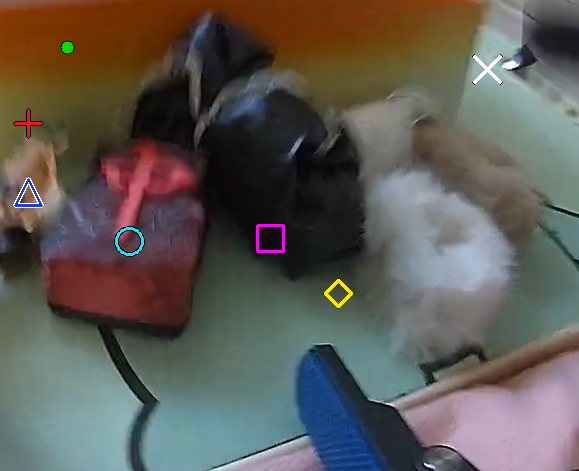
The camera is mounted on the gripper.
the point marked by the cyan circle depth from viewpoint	12 cm
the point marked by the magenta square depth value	16 cm
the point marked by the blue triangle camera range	14 cm
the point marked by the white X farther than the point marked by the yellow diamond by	16 cm
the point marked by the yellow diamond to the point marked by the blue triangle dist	10 cm
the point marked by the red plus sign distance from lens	16 cm
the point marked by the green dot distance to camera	15 cm
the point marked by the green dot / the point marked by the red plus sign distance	3 cm
